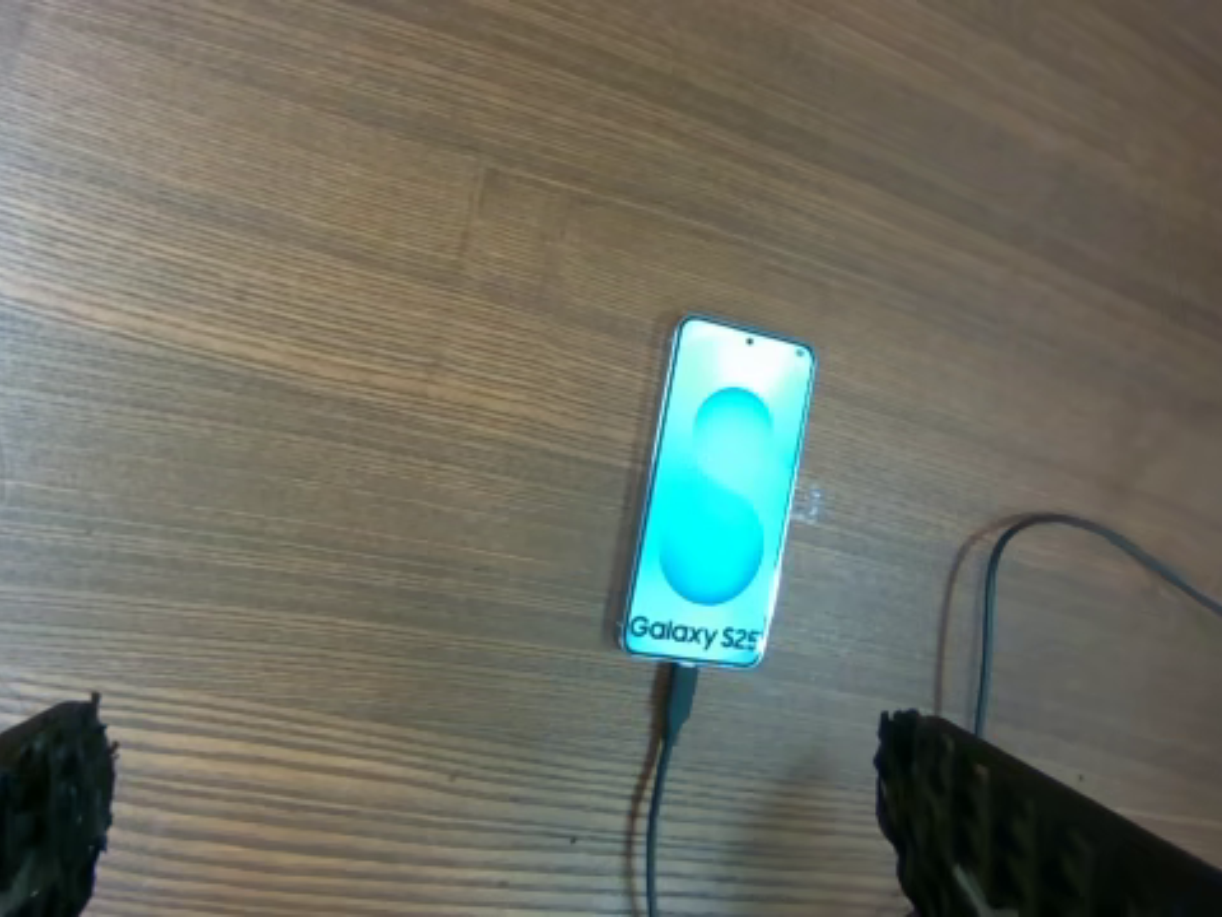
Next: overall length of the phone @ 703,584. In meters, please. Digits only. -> 0.146
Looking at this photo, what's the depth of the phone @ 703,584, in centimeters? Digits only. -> 35.6
